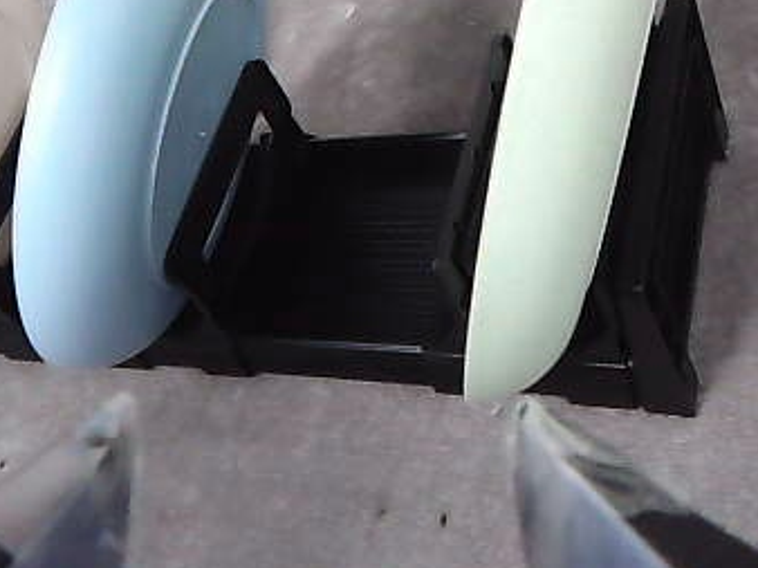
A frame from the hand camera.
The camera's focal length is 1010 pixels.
The camera depth at the rack near [357, 266] is 43 cm.
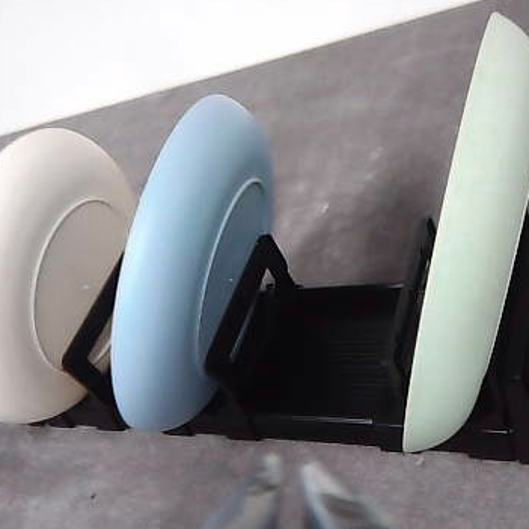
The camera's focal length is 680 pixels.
The camera depth at the rack near [327, 368] is 45 cm.
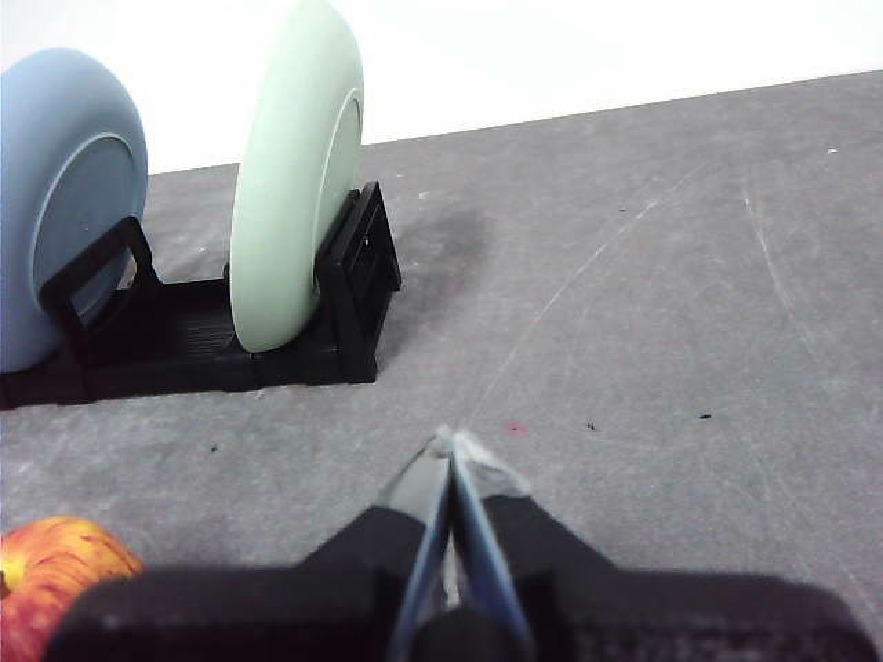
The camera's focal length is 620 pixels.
The camera depth at the rack near [206, 338] is 43 cm.
